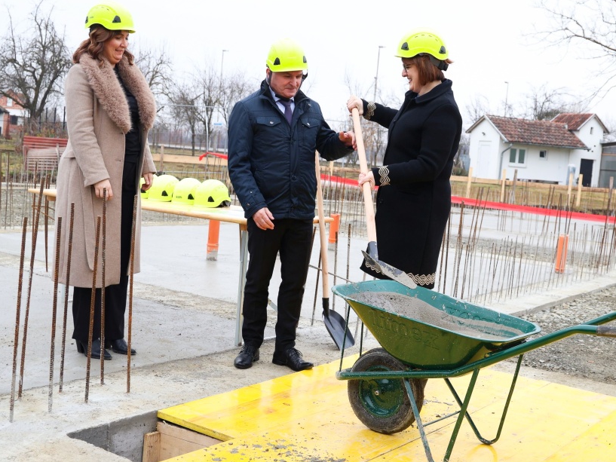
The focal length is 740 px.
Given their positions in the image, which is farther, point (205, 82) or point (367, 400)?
point (205, 82)

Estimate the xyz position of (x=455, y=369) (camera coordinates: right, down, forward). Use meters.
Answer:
(0.53, 0.50, 2.68)

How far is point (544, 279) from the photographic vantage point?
7.95 meters

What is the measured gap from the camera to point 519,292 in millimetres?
7212

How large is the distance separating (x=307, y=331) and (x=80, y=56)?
7.32 ft

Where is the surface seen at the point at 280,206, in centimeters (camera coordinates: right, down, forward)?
(-14, -12, 379)

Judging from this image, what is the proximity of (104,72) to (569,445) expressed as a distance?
2.77m

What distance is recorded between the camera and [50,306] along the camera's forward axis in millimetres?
5090

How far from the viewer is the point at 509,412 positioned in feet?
11.2

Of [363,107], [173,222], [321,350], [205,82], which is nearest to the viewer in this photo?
[363,107]

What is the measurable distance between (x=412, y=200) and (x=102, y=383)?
1.65m

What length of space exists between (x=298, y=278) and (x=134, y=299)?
1.97 m

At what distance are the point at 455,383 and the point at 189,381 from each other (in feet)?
4.40

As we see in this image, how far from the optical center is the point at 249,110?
3784 millimetres

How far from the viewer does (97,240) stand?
3303 millimetres

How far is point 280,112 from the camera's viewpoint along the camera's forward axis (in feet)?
12.5

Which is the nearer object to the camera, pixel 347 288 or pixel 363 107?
pixel 347 288

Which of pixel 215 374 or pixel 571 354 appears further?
pixel 571 354

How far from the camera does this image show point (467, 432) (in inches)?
123

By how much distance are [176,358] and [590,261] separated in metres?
6.55

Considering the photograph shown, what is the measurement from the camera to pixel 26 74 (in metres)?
31.1

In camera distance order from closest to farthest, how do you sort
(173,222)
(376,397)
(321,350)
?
(376,397) < (321,350) < (173,222)

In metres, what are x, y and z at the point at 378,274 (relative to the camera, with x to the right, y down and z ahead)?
(0.32, 0.20, 3.42)
